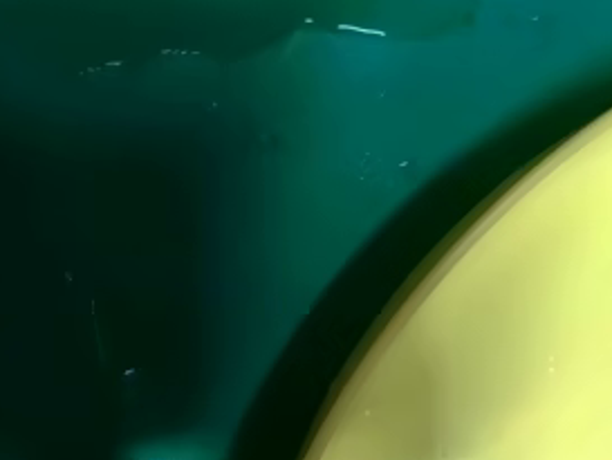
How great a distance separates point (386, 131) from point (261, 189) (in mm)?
18

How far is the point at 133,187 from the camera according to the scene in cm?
9.1

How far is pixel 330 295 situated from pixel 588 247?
0.04 m

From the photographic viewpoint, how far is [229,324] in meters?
0.10

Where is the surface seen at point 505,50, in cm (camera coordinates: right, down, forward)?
(2.7, -2.4, 9.9)

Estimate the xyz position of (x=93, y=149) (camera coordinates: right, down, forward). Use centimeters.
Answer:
(-2.6, -1.0, 8.9)

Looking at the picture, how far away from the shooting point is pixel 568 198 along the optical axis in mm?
95

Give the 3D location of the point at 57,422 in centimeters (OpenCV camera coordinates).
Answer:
(-3.3, 2.5, 9.4)

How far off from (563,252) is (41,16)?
0.07m

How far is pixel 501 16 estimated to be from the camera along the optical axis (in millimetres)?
98

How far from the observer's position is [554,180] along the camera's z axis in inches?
3.72

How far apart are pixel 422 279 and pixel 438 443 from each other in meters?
0.02

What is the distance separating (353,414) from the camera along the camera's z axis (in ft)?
0.31

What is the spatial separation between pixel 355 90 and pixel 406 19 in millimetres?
11

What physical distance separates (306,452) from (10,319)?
4.2 centimetres

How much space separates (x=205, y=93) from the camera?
0.299 feet

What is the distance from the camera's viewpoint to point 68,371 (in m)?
0.09

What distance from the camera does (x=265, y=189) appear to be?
0.311 ft
